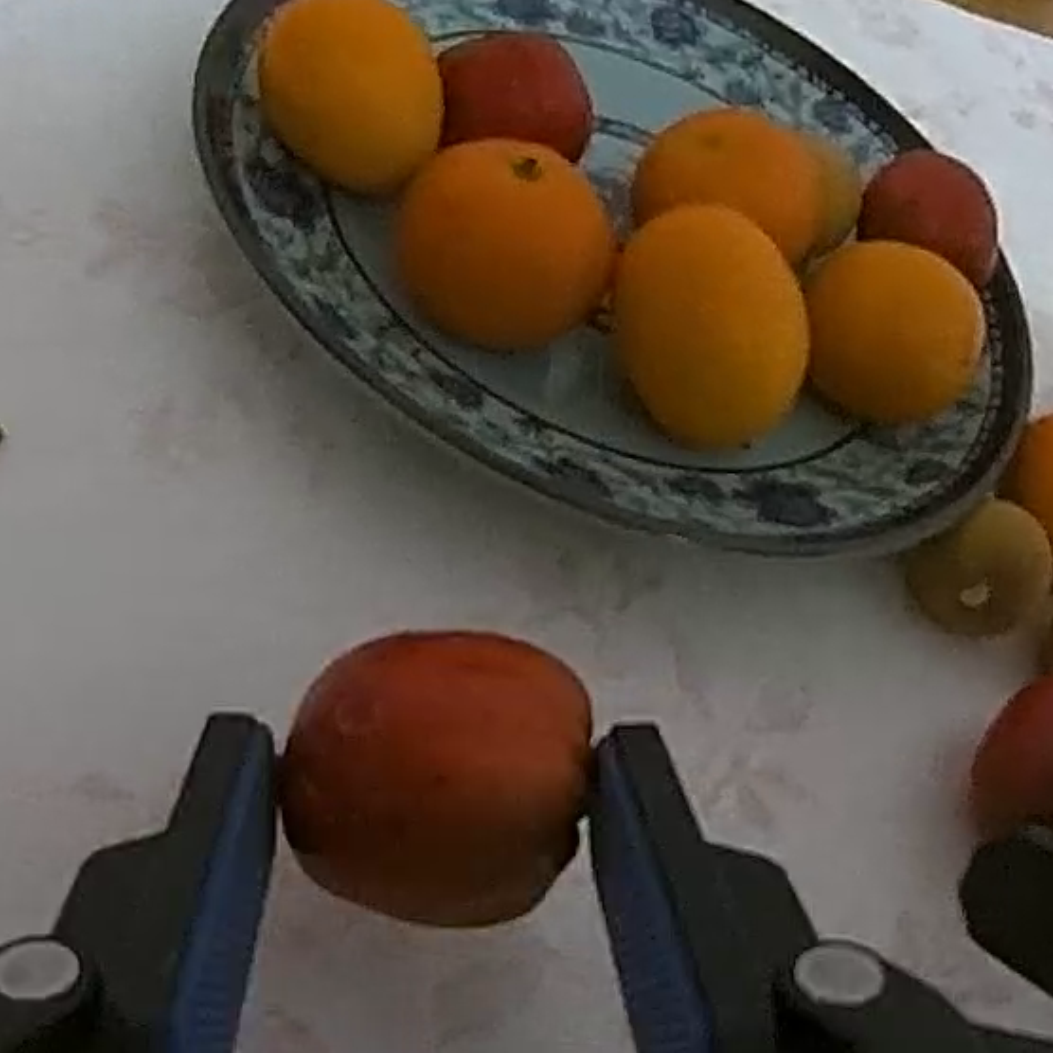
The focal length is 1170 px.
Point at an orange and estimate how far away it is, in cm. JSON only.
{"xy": [506, 249], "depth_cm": 17.7}
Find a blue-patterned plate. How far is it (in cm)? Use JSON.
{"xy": [654, 35], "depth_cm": 27.0}
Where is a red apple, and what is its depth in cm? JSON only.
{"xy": [517, 86], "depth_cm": 20.2}
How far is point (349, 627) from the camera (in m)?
0.164
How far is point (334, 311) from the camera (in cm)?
18.4
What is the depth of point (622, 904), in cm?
10.0
